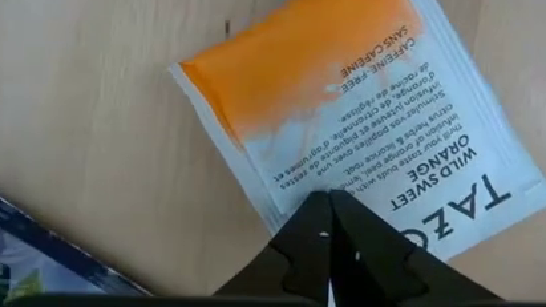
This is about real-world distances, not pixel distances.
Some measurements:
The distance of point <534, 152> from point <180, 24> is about 4.1 inches.
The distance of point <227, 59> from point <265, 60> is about 0.3 inches.
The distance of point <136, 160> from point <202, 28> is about 1.4 inches.
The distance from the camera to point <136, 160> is 3.9 inches.
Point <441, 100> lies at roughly 4.2 inches from the camera.
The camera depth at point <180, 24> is 3.9 inches.
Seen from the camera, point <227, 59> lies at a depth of 4.0 inches.
